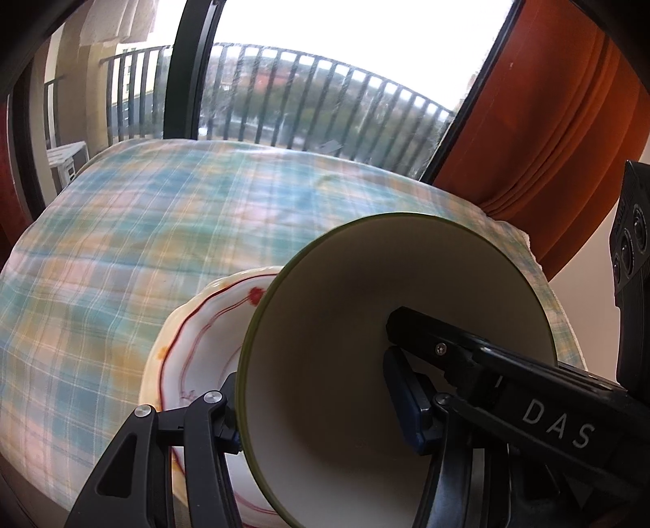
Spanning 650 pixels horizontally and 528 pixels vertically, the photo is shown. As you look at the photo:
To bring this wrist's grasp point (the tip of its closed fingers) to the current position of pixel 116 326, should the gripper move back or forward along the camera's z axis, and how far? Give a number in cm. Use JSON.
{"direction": "forward", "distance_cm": 2.1}

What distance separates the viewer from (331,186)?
1.313 ft

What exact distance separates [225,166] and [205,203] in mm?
114

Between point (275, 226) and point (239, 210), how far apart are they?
0.173 ft

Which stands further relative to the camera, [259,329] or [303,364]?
[303,364]

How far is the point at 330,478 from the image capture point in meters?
0.081

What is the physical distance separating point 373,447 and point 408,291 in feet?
0.263

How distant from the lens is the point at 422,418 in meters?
0.070

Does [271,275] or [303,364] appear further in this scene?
[271,275]

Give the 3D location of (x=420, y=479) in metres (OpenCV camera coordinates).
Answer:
(0.047, 0.099, 0.092)

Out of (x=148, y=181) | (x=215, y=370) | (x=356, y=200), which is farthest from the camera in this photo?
(x=356, y=200)

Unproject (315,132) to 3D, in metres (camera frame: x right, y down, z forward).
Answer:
(-0.034, -0.409, 0.587)

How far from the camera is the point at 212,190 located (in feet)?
0.987

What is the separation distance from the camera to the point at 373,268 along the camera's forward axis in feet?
0.353

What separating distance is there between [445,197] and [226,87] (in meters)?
0.623

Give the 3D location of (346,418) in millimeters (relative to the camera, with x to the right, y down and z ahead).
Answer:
(9, 63, 105)

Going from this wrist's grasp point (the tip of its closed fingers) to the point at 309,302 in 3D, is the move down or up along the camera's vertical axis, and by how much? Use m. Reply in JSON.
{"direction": "up", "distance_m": 0.028}

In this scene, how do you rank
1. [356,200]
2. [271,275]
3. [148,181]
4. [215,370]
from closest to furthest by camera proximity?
1. [215,370]
2. [271,275]
3. [148,181]
4. [356,200]

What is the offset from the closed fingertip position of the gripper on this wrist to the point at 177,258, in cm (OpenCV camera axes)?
(-15.0, -6.1, 8.6)

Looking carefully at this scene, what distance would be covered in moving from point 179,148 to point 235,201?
0.211 meters

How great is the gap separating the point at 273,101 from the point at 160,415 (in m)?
0.678

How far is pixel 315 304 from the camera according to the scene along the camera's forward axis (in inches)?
3.77

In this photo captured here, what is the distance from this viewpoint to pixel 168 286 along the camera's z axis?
0.195 meters

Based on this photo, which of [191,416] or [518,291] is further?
[518,291]

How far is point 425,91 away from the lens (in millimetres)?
487

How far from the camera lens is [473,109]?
41.2cm

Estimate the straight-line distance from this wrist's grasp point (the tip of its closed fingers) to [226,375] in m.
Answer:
0.072
